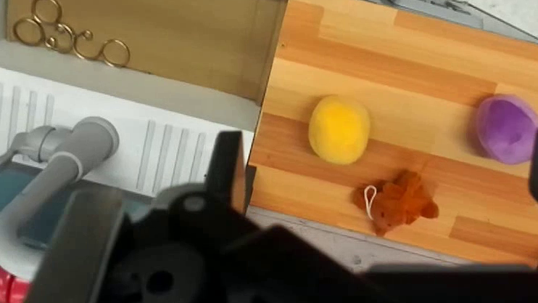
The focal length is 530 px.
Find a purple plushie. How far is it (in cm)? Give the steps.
Location: (508, 128)
Opposite edges: (494, 160), (513, 96)
Size in the image = √((513 − 494)² + (160 − 96)²) = 67 px
Physical size ≈ 6.3 cm
Distance = focal length × physical size ÷ size in the image = 530 × 6.3 ÷ 67 = 49.8 cm
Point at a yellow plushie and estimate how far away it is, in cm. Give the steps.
Location: (339, 128)
Opposite edges: (330, 162), (346, 99)
Size in the image = √((346 − 330)² + (162 − 99)²) = 65 px
Physical size ≈ 6.5 cm
Distance = focal length × physical size ÷ size in the image = 530 × 6.5 ÷ 65 = 53.0 cm
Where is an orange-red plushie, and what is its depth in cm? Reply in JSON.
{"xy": [397, 203], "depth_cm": 54.0}
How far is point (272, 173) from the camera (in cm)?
58.0
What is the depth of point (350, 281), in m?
0.084
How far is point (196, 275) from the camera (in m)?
0.116
